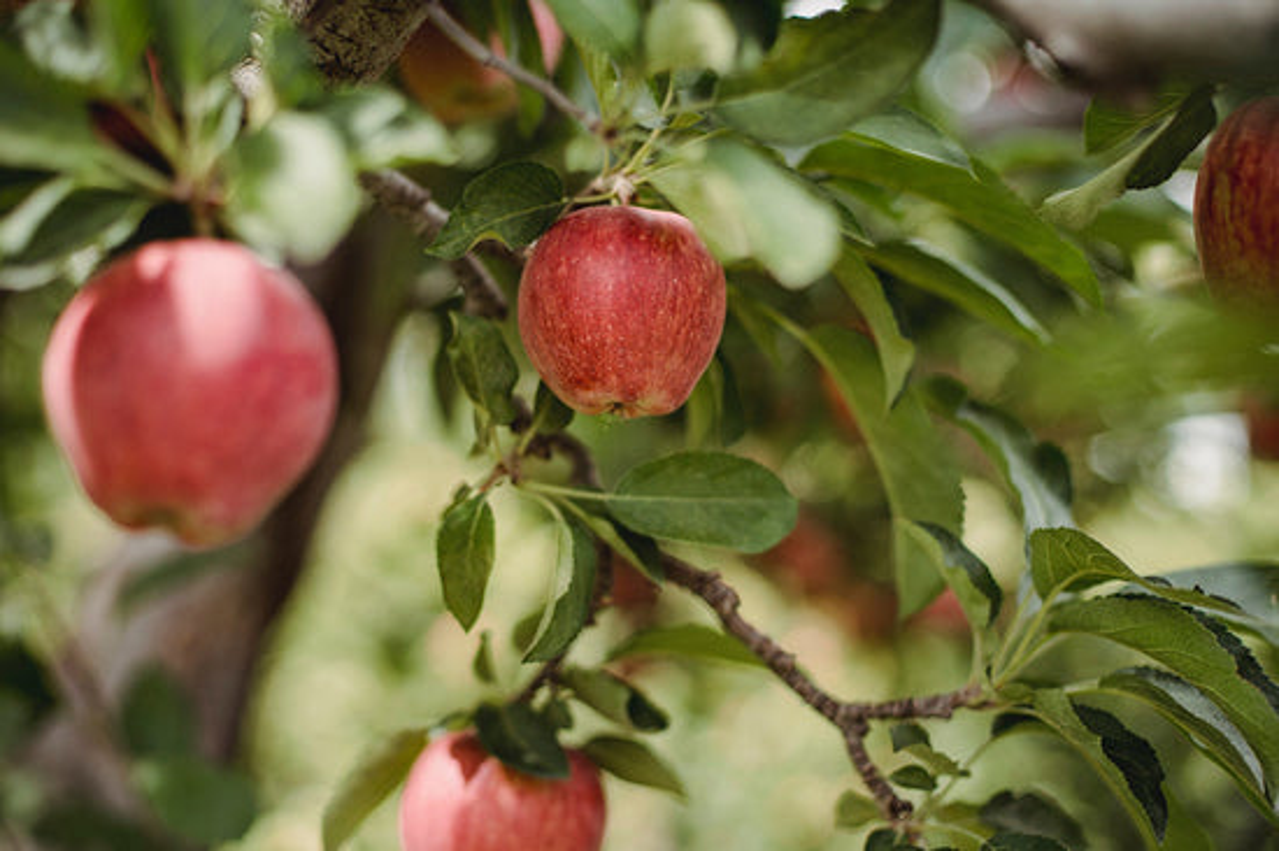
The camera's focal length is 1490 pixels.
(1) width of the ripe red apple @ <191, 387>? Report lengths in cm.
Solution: 7.4
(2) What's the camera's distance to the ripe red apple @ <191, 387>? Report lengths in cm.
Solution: 37.2
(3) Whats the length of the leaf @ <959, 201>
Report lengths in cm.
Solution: 8.9
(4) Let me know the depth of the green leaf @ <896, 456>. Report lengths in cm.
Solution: 50.4
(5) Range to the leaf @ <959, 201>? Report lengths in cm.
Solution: 44.4
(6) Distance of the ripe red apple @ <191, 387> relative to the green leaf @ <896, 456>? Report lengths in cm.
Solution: 24.0
